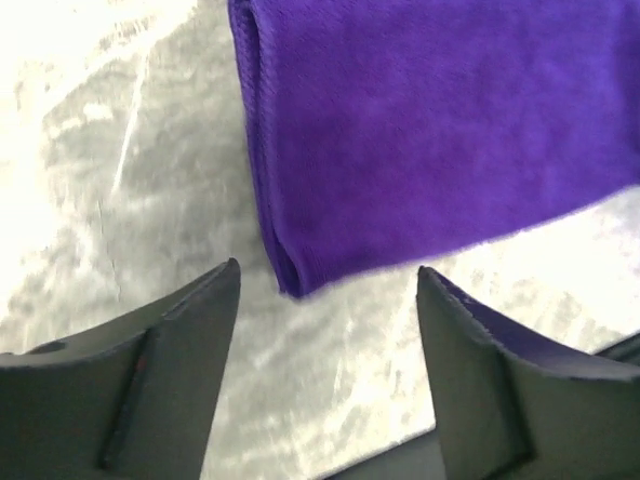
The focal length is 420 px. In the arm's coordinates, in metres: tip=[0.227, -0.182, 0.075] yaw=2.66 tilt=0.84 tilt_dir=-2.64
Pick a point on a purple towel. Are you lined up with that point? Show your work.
Purple towel: pixel (438, 109)
Spot straight below the gripper: (279, 245)
Offset right in the image ≈ 0.087 m
Offset up in the image ≈ 0.061 m
Image right, in the arm's axes = (cos(yaw), sin(yaw)) = (cos(2.66), sin(2.66)) = (-0.886, 0.463)
Image up, in the arm's axes = (-sin(yaw), cos(yaw)) = (-0.463, -0.886)
Move = offset right × image right + offset up × image up = 0.087 × (-0.886, 0.463) + 0.061 × (-0.463, -0.886) = (-0.105, -0.014) m
New position = tip + move = (0.227, -0.182) + (-0.105, -0.014) = (0.122, -0.196) m
Length of the move = √((-0.105)² + (-0.014)²) = 0.106 m
Lined up (within 0.02 m)? 0.106 ≥ 0.02, so no
